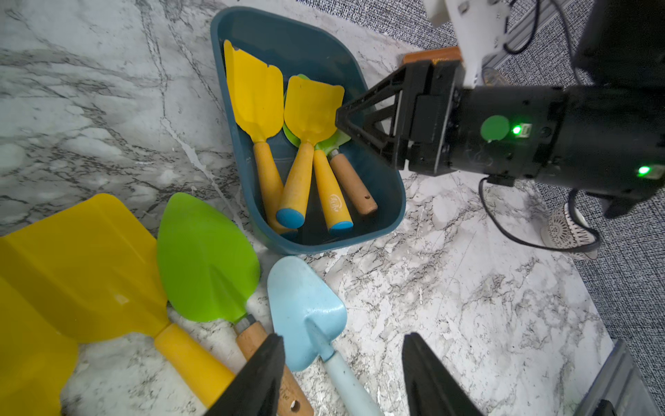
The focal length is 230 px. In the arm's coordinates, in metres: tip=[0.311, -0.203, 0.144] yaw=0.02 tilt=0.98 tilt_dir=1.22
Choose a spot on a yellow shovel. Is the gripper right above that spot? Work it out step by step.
Yellow shovel: pixel (79, 262)
Where the gripper would land: (267, 332)
Error right in the picture ~ -0.131 m
Error up in the picture ~ 0.044 m
Picture right, in the arm's axes = (cos(yaw), sin(yaw)) = (cos(0.02), sin(0.02)) = (1.000, 0.020)
Picture up, in the arm's axes = (-sin(yaw), cos(yaw)) = (-0.020, 1.000)
Move = error right * picture right + error up * picture up = -0.131 * (1.000, 0.020) + 0.044 * (-0.020, 1.000) = (-0.132, 0.041) m
Goal = tip + move = (0.311, -0.203) + (-0.132, 0.041) = (0.179, -0.162) m
Length of the move = sqrt((-0.132)**2 + 0.041**2) = 0.138 m
Lined up (within 0.02 m)? 0.138 >= 0.02, so no
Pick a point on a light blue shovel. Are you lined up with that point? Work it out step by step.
Light blue shovel: pixel (308, 312)
Where the gripper would land: (267, 332)
Error right in the picture ~ 0.032 m
Error up in the picture ~ 0.015 m
Picture right, in the arm's axes = (cos(yaw), sin(yaw)) = (cos(0.02), sin(0.02)) = (1.000, 0.020)
Picture up, in the arm's axes = (-sin(yaw), cos(yaw)) = (-0.020, 1.000)
Move = error right * picture right + error up * picture up = 0.032 * (1.000, 0.020) + 0.015 * (-0.020, 1.000) = (0.032, 0.016) m
Goal = tip + move = (0.311, -0.203) + (0.032, 0.016) = (0.343, -0.187) m
Length of the move = sqrt(0.032**2 + 0.016**2) = 0.036 m
Lined up (within 0.02 m)? 0.036 >= 0.02, so no
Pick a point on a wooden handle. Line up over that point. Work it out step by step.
Wooden handle: pixel (349, 179)
Where the gripper would land: (267, 332)
Error right in the picture ~ 0.064 m
Error up in the picture ~ 0.142 m
Picture right, in the arm's axes = (cos(yaw), sin(yaw)) = (cos(0.02), sin(0.02)) = (1.000, 0.020)
Picture up, in the arm's axes = (-sin(yaw), cos(yaw)) = (-0.020, 1.000)
Move = error right * picture right + error up * picture up = 0.064 * (1.000, 0.020) + 0.142 * (-0.020, 1.000) = (0.061, 0.143) m
Goal = tip + move = (0.311, -0.203) + (0.061, 0.143) = (0.372, -0.060) m
Length of the move = sqrt(0.061**2 + 0.143**2) = 0.155 m
Lined up already (within 0.02 m)? 0.155 >= 0.02, so no
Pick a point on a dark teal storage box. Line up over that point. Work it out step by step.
Dark teal storage box: pixel (285, 42)
Where the gripper would land: (267, 332)
Error right in the picture ~ -0.026 m, after correcting for the viewing angle (in raw pixels, the point is right of the landing spot)
Error up in the picture ~ 0.273 m
Picture right, in the arm's axes = (cos(yaw), sin(yaw)) = (cos(0.02), sin(0.02)) = (1.000, 0.020)
Picture up, in the arm's axes = (-sin(yaw), cos(yaw)) = (-0.020, 1.000)
Move = error right * picture right + error up * picture up = -0.026 * (1.000, 0.020) + 0.273 * (-0.020, 1.000) = (-0.031, 0.272) m
Goal = tip + move = (0.311, -0.203) + (-0.031, 0.272) = (0.280, 0.069) m
Length of the move = sqrt((-0.031)**2 + 0.272**2) = 0.274 m
Lined up already (within 0.02 m)? 0.274 >= 0.02, so no
